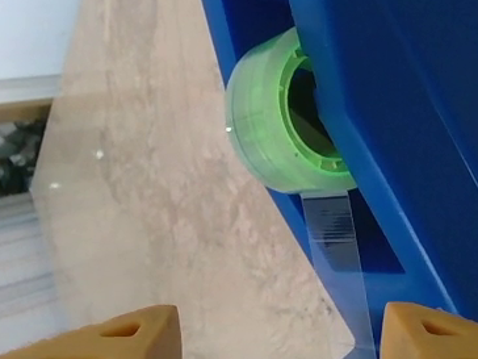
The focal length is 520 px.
If the blue plastic wedge-shaped tape dispenser and the lime-green tape roll got mixed up and traded places, where would the lime-green tape roll sit relative to the blue plastic wedge-shaped tape dispenser afterward, right or left? right
From the viewpoint of someone looking back toward the camera, is the lime-green tape roll right of the blue plastic wedge-shaped tape dispenser? yes
If pixels are streamed from the bottom row upward, does the blue plastic wedge-shaped tape dispenser arrive before the lime-green tape roll? no
